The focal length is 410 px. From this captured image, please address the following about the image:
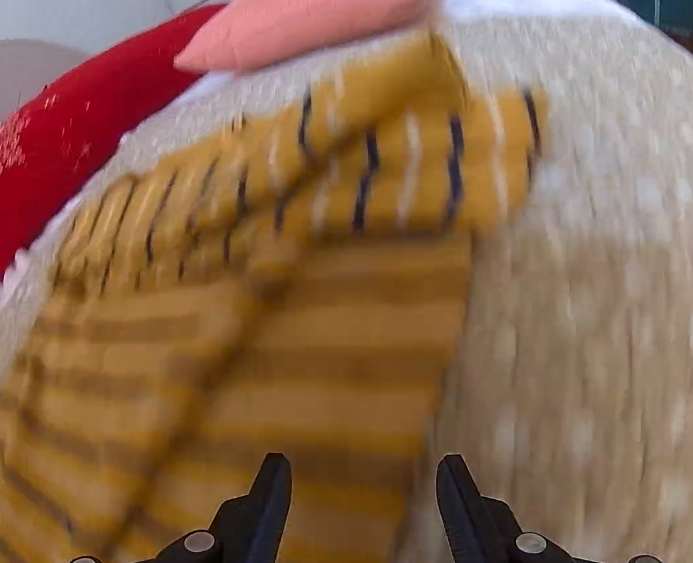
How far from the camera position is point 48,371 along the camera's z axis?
0.266m

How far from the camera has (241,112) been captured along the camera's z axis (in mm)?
516

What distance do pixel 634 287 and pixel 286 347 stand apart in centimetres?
17.8

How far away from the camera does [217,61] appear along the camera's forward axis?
57.0 cm

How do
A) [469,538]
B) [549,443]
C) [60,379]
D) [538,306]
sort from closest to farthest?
[469,538]
[549,443]
[538,306]
[60,379]

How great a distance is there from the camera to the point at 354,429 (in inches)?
6.31

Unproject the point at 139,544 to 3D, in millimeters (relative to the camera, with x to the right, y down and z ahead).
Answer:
(-104, 121, 149)

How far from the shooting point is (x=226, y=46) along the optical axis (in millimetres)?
553

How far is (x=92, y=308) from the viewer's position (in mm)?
298

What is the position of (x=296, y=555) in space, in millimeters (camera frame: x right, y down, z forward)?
(-20, 102, 129)

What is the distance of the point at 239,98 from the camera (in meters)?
0.568

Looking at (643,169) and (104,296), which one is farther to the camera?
(104,296)

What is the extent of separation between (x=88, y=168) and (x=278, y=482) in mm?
737

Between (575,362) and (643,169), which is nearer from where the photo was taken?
(575,362)

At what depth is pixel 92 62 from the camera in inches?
27.46

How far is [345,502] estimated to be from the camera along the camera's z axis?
0.139m

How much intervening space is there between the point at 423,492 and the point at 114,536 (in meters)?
0.158

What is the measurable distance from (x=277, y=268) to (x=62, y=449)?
0.188 meters

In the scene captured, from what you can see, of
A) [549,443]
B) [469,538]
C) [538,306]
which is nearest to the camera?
[469,538]

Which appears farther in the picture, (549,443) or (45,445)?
(45,445)

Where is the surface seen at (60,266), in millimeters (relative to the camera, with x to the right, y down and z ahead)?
(-286, -28, 339)

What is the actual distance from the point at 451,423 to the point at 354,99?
20.6 centimetres

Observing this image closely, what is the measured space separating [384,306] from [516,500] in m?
0.109
